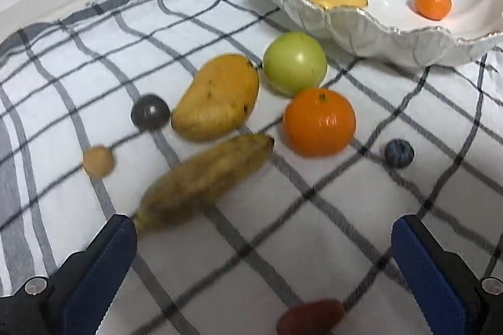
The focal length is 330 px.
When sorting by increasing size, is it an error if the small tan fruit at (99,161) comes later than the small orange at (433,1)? Yes.
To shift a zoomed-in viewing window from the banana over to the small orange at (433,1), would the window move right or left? Right.
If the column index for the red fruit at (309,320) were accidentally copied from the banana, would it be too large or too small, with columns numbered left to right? Too small.
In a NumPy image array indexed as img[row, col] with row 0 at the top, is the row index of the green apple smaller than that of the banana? Yes.
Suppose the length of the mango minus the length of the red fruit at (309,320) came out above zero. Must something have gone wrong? No.
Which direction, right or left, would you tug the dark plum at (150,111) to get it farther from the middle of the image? Left.
